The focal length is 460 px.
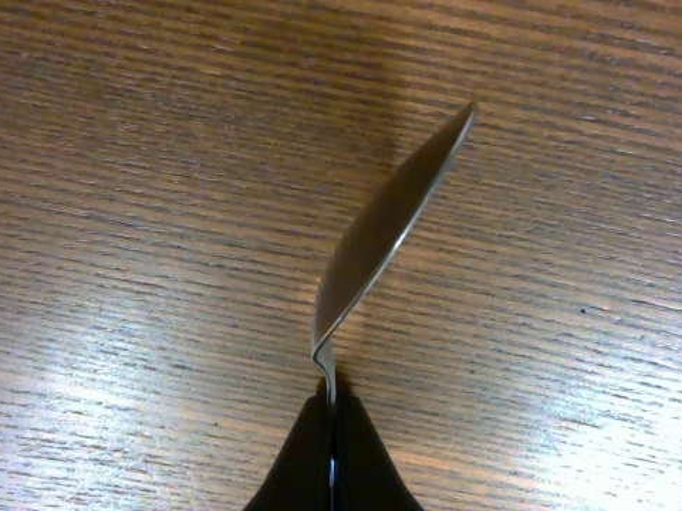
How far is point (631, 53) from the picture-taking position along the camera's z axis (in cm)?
7.3

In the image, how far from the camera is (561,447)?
97mm

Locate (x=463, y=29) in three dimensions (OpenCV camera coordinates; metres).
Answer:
(0.019, -0.036, 0.073)

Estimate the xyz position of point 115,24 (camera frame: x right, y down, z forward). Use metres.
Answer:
(-0.038, -0.038, 0.076)

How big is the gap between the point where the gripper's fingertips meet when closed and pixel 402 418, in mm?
15

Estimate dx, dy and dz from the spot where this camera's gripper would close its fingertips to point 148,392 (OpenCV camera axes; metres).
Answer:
(-0.040, -0.004, 0.004)

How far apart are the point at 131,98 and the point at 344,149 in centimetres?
3.8

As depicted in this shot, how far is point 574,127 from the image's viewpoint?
77mm

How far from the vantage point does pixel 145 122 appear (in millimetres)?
81

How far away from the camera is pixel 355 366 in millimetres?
94

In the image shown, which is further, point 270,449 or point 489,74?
point 270,449

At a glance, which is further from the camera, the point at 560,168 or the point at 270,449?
the point at 270,449

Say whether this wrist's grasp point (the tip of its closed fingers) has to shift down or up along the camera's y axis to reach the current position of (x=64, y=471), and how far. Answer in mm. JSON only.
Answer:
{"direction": "down", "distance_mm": 17}

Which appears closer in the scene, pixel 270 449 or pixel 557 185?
pixel 557 185

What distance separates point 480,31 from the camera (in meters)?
0.07

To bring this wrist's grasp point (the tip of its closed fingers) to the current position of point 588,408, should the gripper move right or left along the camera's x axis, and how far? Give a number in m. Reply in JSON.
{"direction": "right", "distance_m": 0.052}

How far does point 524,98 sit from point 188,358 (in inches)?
3.17

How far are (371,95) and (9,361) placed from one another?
0.09m

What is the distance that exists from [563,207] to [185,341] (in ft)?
0.25

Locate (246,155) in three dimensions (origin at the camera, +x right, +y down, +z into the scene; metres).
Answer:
(-0.017, -0.018, 0.082)

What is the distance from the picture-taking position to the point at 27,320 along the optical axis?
0.10 meters

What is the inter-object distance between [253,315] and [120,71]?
1.96 inches

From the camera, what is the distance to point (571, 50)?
7.3 centimetres

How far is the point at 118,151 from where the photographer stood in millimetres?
83

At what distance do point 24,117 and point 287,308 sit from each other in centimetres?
5.9
